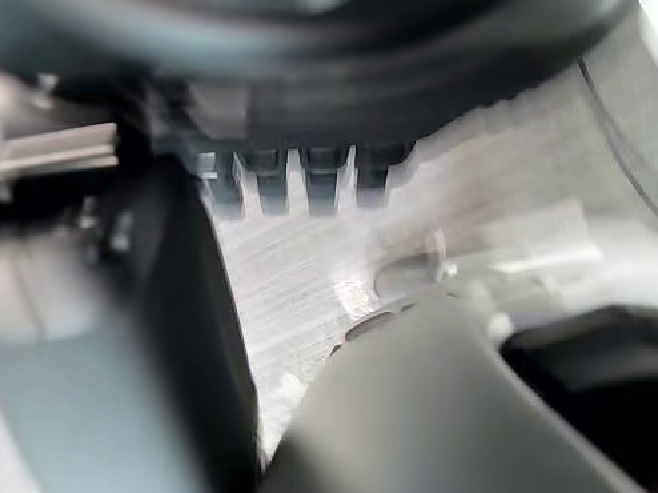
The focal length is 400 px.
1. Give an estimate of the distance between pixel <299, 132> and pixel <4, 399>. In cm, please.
It comes to 5.8 centimeters.
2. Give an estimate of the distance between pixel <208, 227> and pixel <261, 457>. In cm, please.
It comes to 4.9 centimeters.
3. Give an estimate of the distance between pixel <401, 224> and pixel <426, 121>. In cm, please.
It comes to 54.2 centimeters.
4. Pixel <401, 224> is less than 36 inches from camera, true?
yep
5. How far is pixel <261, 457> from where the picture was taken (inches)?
3.2 inches or so.
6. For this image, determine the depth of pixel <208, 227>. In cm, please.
Its depth is about 6.9 centimeters.
